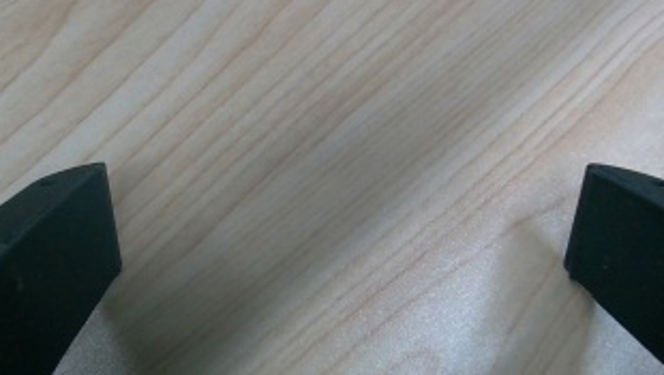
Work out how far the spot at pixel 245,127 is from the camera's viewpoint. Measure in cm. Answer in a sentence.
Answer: The estimated depth of the spot at pixel 245,127 from the camera is 12.5 cm.
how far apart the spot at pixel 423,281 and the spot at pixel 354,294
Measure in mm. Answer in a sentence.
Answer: The direct distance between the spot at pixel 423,281 and the spot at pixel 354,294 works out to 17 mm.
